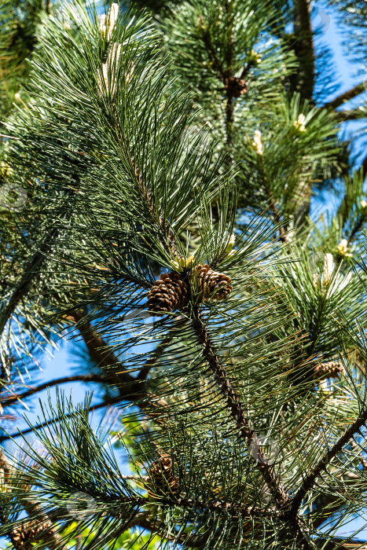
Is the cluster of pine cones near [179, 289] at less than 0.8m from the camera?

No

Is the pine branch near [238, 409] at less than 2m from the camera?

Yes

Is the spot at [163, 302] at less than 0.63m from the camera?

No

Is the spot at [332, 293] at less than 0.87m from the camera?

No

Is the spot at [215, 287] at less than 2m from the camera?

Yes

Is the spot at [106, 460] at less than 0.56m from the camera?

No

